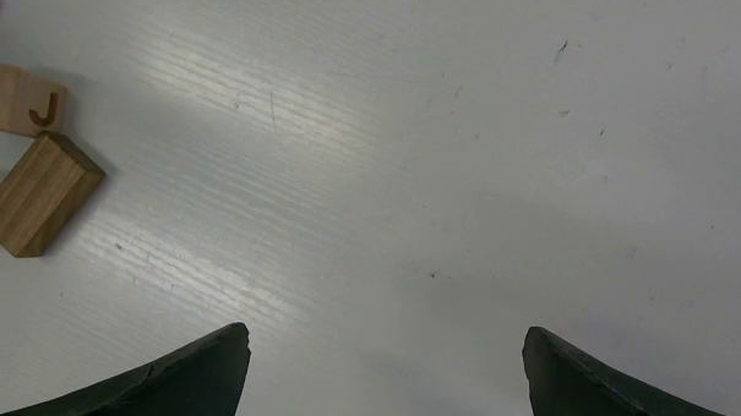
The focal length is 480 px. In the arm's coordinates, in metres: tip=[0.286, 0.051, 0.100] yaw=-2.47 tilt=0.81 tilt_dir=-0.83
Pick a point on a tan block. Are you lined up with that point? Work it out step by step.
Tan block: at (33, 100)
Spot straight below the gripper: (407, 301)
Error right in the picture ≈ -0.176 m
Error up in the picture ≈ 0.097 m
Picture right, in the arm's axes = (cos(yaw), sin(yaw)) = (cos(-2.47), sin(-2.47)) = (-0.783, -0.622)
Picture up, in the arm's axes = (-sin(yaw), cos(yaw)) = (0.622, -0.783)
Move = error right × picture right + error up × picture up = -0.176 × (-0.783, -0.622) + 0.097 × (0.622, -0.783) = (0.198, 0.034) m
New position = tip + move = (0.286, 0.051) + (0.198, 0.034) = (0.484, 0.085) m
Distance to move = √(0.198² + 0.034²) = 0.201 m
Lined up (within 0.02 m)? 0.201 ≥ 0.02, so no
